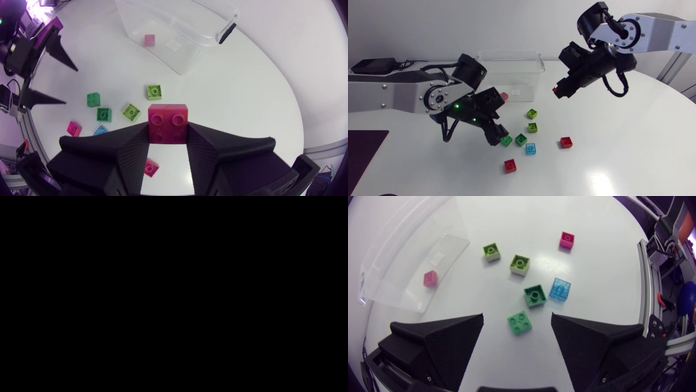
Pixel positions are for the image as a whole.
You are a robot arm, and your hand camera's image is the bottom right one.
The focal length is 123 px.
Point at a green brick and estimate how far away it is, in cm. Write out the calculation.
Location: (519, 322)
Edges: (515, 314), (524, 332)
Span in the image = sqrt((524 - 515)**2 + (332 - 314)**2) = 20 px
Physical span ~ 3.2 cm
Depth = focal length * physical span / span in the image = 123 * 3.2 / 20 = 19.7 cm
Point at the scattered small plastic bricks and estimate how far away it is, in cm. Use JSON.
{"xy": [533, 296], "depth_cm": 21.7}
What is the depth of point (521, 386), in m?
0.16
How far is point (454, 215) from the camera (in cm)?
22.2
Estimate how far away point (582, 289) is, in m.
0.23
